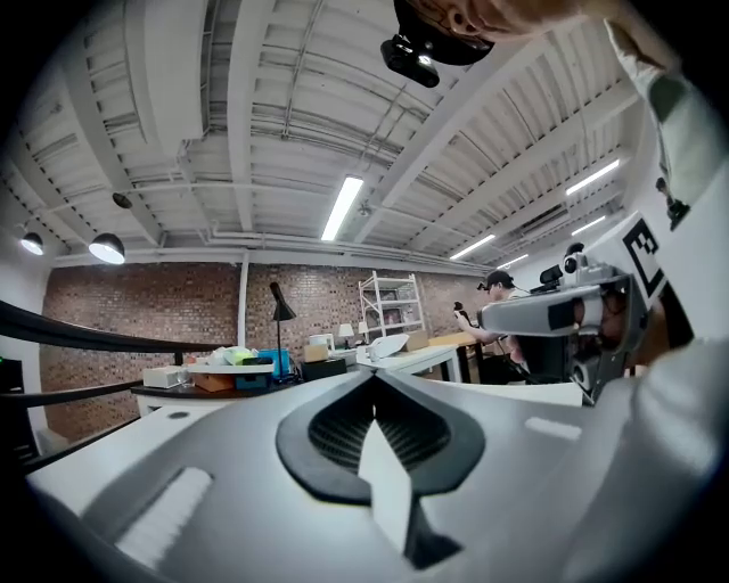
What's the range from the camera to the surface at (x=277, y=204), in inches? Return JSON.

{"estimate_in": 91}

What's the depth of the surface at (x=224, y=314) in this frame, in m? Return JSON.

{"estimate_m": 2.25}

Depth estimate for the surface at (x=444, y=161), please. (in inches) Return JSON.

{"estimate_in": 77}

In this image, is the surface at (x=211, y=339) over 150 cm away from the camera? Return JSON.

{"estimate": true}

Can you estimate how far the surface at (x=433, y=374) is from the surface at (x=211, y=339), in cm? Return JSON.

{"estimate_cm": 353}

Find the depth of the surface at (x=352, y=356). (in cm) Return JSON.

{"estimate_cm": 104}

